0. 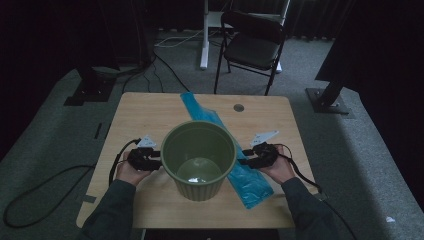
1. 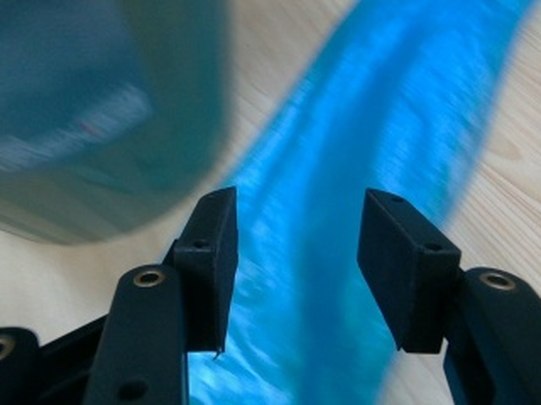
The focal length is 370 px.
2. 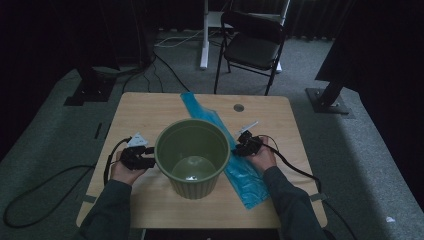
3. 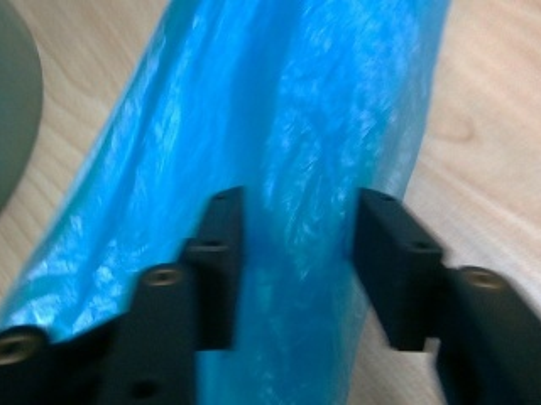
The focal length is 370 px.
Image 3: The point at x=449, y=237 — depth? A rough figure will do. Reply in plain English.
The camera is separated from the point at x=449, y=237 by 123 mm.
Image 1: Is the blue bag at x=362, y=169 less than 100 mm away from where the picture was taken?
no
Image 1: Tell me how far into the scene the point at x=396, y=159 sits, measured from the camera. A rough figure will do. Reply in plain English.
The point at x=396, y=159 lies at roughly 198 mm from the camera.
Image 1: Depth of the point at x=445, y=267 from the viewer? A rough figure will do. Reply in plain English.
In camera coordinates, the point at x=445, y=267 has a depth of 71 mm.
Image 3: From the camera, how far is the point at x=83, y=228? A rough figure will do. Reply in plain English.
Along the camera's viewing axis, the point at x=83, y=228 is 107 mm out.
